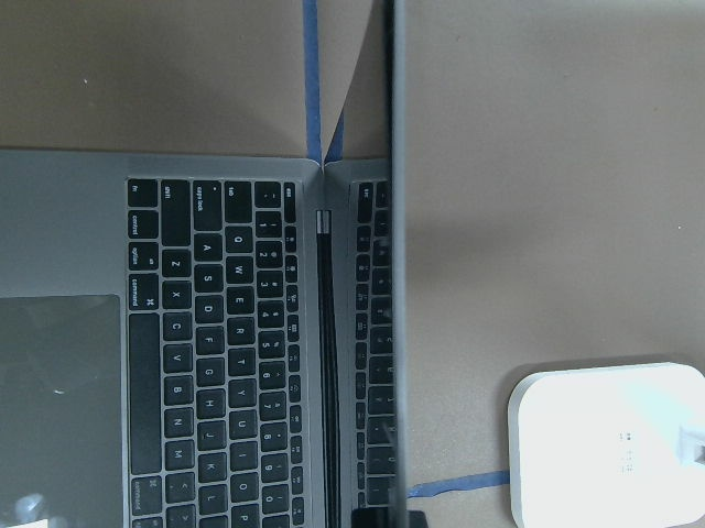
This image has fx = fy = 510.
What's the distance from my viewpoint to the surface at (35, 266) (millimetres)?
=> 297 millimetres from the camera.
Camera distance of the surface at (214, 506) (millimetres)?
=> I'd estimate 314 millimetres.
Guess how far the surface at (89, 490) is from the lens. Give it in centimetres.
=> Roughly 29.7 centimetres from the viewpoint.
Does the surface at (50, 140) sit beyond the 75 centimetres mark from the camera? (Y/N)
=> N
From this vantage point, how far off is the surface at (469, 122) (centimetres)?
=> That's 37.6 centimetres.
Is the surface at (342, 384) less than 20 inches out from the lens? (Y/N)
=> Y
